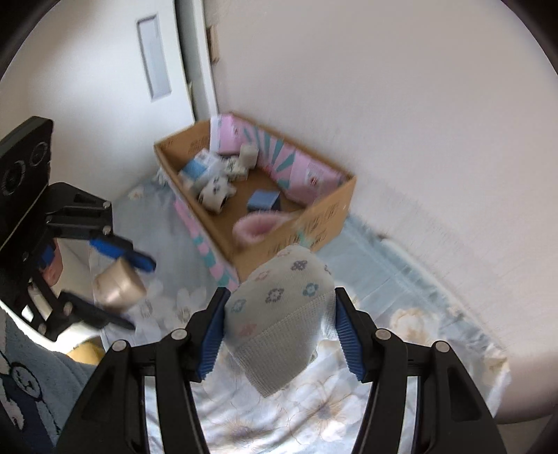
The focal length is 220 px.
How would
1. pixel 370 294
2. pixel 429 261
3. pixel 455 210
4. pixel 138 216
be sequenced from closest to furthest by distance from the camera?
pixel 455 210 < pixel 429 261 < pixel 370 294 < pixel 138 216

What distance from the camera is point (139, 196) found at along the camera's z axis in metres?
0.360

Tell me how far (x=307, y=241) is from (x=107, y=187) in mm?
411

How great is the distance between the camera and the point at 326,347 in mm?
204

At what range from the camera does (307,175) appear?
27.5 centimetres

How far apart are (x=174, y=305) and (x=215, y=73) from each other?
0.437 m

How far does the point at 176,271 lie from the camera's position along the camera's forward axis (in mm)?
265

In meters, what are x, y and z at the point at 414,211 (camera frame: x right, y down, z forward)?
(0.146, -0.029, 0.197)

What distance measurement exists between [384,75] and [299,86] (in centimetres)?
12.2

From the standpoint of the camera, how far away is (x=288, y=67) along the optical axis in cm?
21.7

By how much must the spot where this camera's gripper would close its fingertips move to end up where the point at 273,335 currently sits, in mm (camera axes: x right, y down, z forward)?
(-4, 6, -42)

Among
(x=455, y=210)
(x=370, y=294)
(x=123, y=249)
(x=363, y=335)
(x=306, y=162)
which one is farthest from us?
(x=306, y=162)

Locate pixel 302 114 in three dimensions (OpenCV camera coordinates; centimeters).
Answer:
(3.1, -16.5, 25.1)

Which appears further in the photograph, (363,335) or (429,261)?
(429,261)

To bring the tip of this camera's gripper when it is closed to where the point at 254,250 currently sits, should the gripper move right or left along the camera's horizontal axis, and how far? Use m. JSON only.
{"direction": "left", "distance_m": 0.022}

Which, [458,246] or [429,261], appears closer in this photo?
[458,246]

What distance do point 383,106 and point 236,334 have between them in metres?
0.222

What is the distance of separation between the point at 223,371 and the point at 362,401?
150mm

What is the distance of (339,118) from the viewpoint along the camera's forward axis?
0.212 meters

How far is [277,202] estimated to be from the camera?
11.29 inches

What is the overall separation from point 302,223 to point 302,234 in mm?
17

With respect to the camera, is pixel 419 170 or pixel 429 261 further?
pixel 429 261

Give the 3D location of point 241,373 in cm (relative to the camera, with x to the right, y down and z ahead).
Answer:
(-4.0, 14.0, 18.8)

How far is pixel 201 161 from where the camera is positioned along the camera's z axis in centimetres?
34.1

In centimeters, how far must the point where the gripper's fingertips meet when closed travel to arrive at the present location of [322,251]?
16.1

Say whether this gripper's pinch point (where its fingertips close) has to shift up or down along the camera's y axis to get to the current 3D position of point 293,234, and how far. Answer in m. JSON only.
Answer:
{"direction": "up", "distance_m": 0.040}

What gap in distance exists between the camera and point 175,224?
1.034 feet
